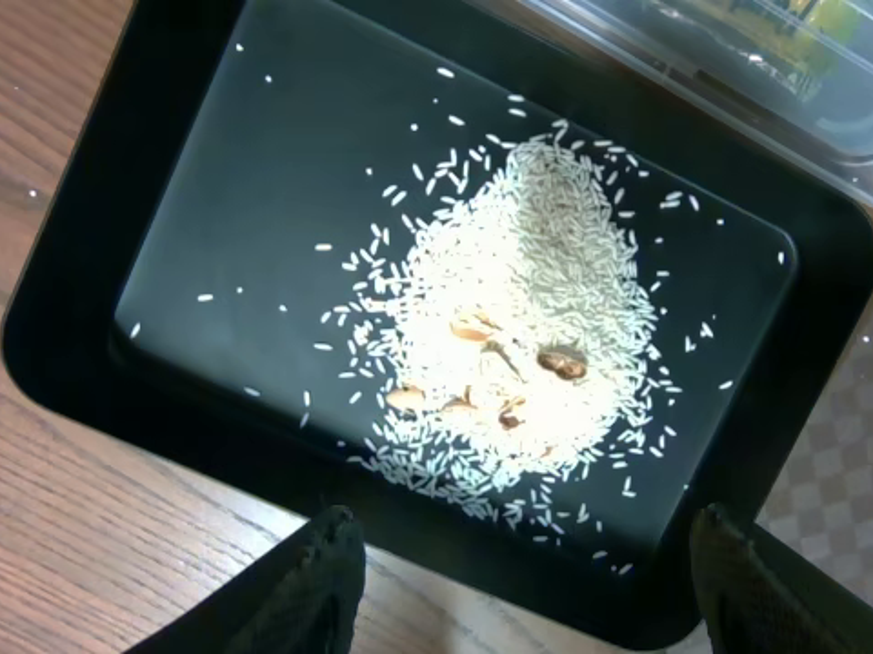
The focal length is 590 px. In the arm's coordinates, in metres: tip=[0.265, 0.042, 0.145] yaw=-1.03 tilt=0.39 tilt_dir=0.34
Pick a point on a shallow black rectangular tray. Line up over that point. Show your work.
Shallow black rectangular tray: at (64, 346)
Where the gripper would land: (490, 381)
Gap right in the picture ≈ -0.161 m
Gap up in the picture ≈ 0.016 m
Picture right, in the arm's axes = (cos(yaw), sin(yaw)) = (cos(-1.03), sin(-1.03)) = (0.515, -0.857)
Picture up, in the arm's axes = (-sin(yaw), cos(yaw)) = (0.857, 0.515)
Move = gap right · picture right + gap up · picture up = -0.161 · (0.515, -0.857) + 0.016 · (0.857, 0.515) = (-0.069, 0.146) m
New position = tip + move = (0.265, 0.042) + (-0.069, 0.146) = (0.196, 0.188) m
Length of the move = √((-0.069)² + 0.146²) = 0.161 m
Lined up already (within 0.02 m)? 0.161 ≥ 0.02, so no
